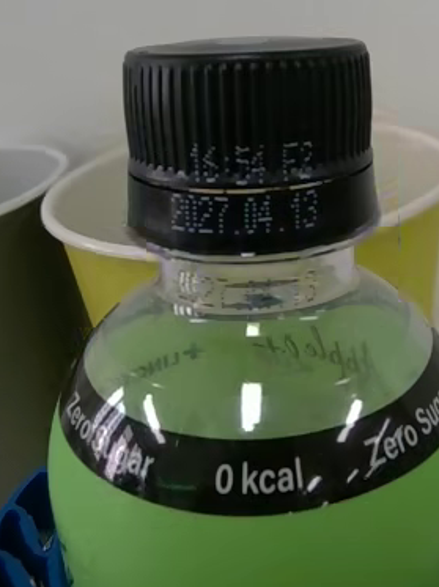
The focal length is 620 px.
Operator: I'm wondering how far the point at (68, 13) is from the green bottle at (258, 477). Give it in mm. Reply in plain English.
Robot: ~361 mm
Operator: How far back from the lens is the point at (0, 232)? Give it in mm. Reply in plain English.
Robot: Somewhere near 313 mm.
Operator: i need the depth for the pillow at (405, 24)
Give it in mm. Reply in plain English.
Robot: I can't answer that: there isn't a pillow in the photo.
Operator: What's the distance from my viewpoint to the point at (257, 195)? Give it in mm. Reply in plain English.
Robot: Maybe 80 mm.
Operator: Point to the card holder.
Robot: This photo doesn't show any card holder.
